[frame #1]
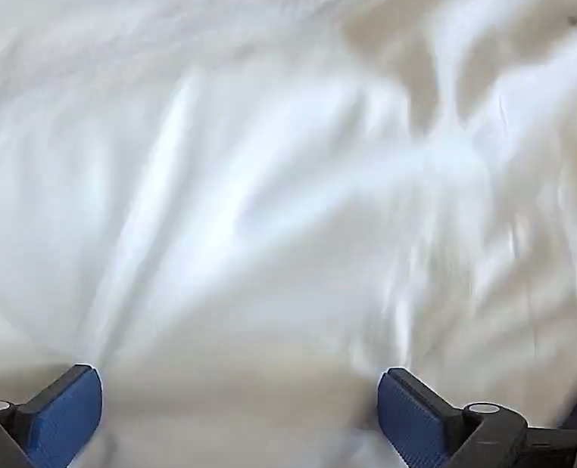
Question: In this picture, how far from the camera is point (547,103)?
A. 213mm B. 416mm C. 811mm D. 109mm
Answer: A

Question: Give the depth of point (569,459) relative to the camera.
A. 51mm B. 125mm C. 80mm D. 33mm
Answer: C

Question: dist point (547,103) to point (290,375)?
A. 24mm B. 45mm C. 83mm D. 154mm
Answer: D

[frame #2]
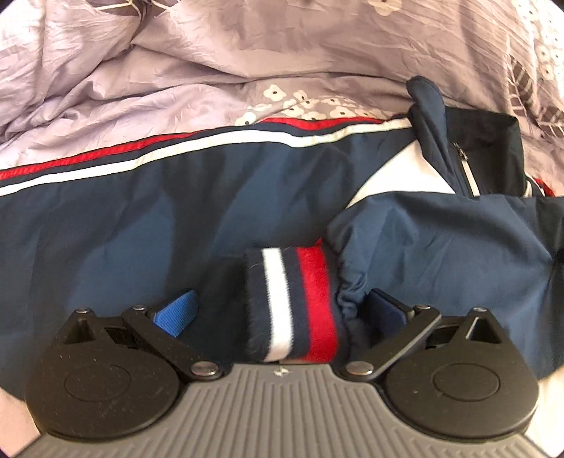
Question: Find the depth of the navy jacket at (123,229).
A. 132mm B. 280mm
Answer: A

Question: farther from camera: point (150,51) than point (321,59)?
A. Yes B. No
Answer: B

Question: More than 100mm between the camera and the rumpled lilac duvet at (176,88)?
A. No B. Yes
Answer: B

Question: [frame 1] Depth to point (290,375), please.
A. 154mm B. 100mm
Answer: A

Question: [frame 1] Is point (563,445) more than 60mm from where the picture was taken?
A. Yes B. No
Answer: A

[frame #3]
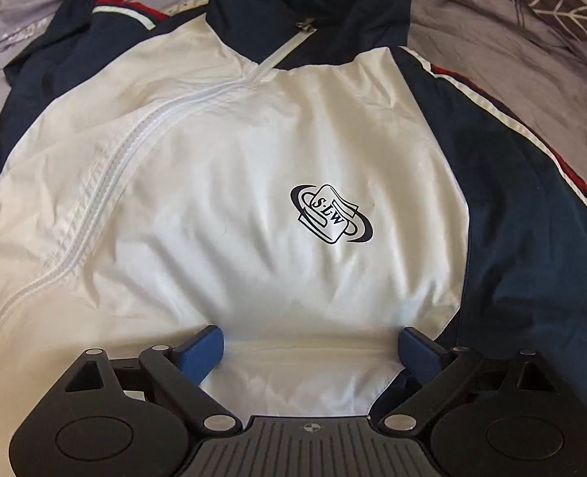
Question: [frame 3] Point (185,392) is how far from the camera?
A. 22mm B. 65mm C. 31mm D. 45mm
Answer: B

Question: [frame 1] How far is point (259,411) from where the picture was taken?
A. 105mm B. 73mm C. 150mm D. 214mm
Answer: C

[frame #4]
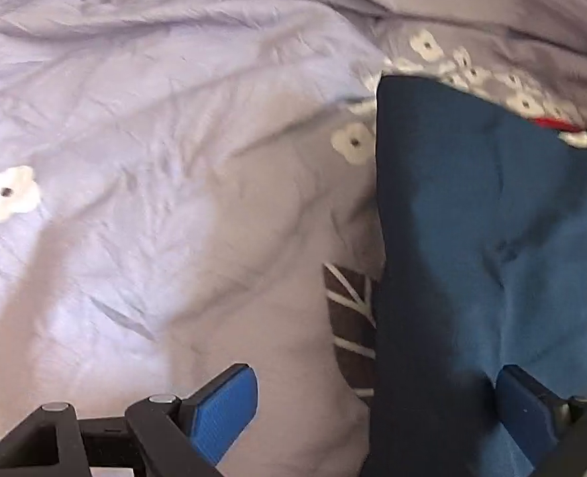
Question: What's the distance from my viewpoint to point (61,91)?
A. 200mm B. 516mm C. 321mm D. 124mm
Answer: A

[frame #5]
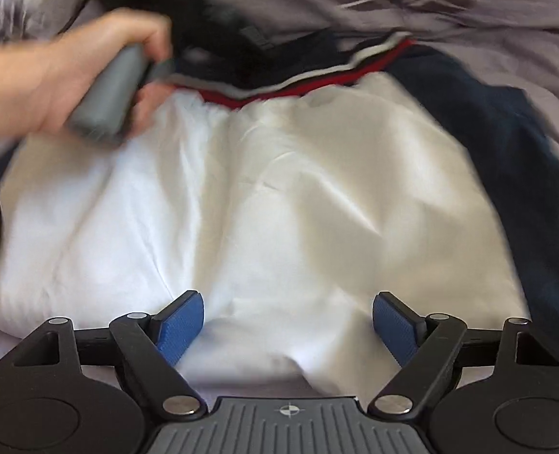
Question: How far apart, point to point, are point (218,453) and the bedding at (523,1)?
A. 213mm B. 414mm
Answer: B

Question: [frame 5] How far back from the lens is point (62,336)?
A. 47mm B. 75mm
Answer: B

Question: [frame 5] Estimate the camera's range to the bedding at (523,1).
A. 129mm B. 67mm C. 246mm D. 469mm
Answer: C

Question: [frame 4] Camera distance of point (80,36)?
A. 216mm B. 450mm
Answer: A

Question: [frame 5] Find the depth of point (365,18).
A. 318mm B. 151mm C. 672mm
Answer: A

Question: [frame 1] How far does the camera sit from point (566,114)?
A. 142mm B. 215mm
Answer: B

